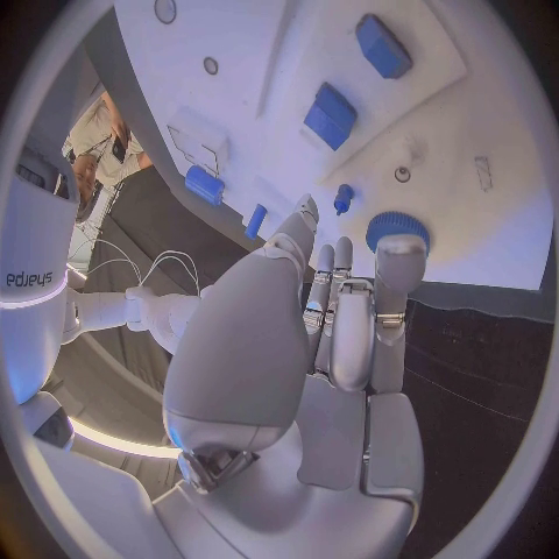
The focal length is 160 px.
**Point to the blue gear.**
<397, 228>

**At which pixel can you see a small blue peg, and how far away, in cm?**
<344, 197>, 11.2 centimetres

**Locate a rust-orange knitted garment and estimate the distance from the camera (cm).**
not found

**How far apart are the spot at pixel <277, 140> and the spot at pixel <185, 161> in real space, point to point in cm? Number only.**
21.1

